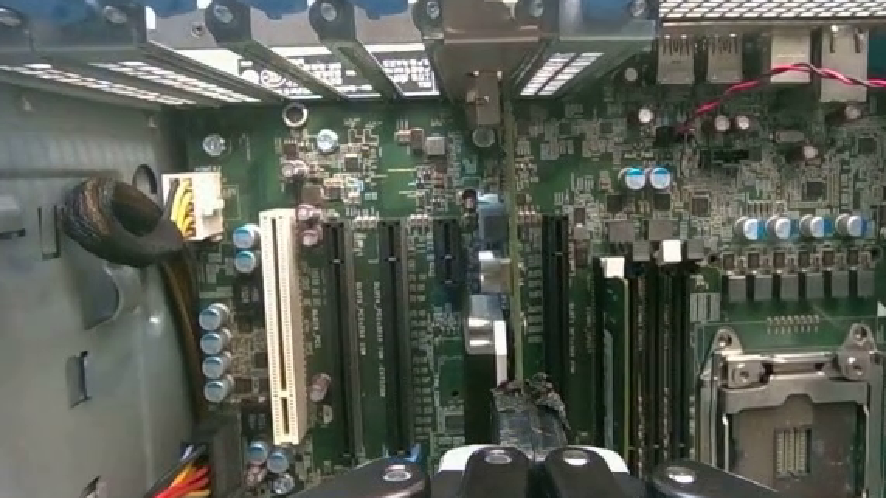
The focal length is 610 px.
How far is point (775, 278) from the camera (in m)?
0.237
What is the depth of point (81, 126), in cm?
17.5
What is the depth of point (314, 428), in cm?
23.5
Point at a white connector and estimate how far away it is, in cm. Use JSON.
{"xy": [276, 222], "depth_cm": 21.7}
